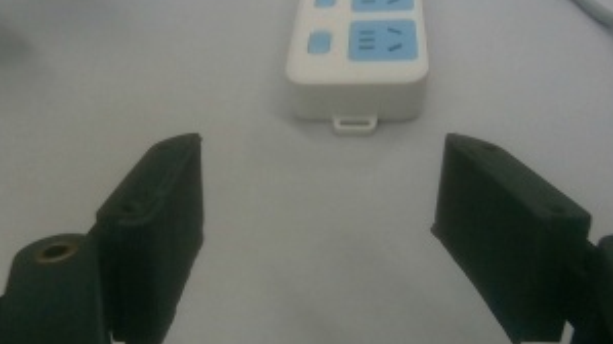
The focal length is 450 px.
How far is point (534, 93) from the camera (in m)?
0.23
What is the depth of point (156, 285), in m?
0.07
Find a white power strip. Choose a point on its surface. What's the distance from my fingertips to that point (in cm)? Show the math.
Where the fingertips would meet: at (317, 161), depth ≈ 11.2 cm
White power strip: at (357, 66), depth ≈ 22.2 cm
Ahead = object depth - fingertip depth = 22.2 - 11.2 = 11.0 cm
Right of the fingertips ≈ 2.9 cm
Down from the fingertips ≈ -4.1 cm
Distance = √(ahead² + right² + down²) = √(11.0² + 2.9² + (-4.1)²) = 12.1 cm
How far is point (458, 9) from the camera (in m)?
0.29
